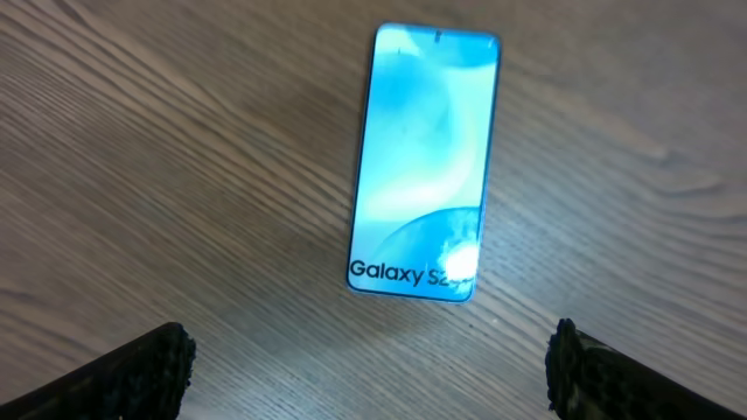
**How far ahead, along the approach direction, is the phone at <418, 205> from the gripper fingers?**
0.129 m

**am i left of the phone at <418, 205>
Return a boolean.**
true

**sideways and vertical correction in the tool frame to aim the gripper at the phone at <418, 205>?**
0.026 m right, then 0.023 m down

